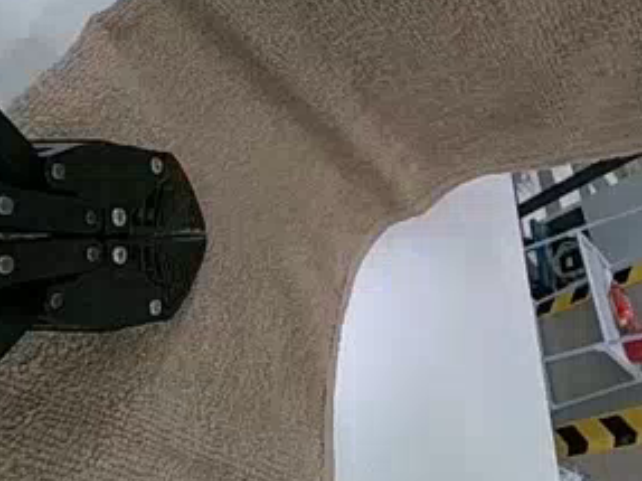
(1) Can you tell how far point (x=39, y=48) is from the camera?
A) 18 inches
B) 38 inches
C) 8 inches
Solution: C) 8 inches
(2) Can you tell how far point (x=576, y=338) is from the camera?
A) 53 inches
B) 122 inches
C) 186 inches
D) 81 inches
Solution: D) 81 inches
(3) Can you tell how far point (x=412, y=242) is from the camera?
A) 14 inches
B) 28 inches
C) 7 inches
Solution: A) 14 inches
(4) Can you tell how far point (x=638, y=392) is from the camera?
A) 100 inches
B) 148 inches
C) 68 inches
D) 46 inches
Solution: C) 68 inches
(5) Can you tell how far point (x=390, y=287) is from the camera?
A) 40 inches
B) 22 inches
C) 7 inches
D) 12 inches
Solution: D) 12 inches
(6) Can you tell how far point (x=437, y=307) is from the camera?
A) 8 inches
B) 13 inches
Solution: B) 13 inches
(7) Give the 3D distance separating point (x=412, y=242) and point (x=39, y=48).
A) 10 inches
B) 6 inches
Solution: A) 10 inches
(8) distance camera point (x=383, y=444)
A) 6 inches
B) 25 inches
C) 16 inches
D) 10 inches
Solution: D) 10 inches
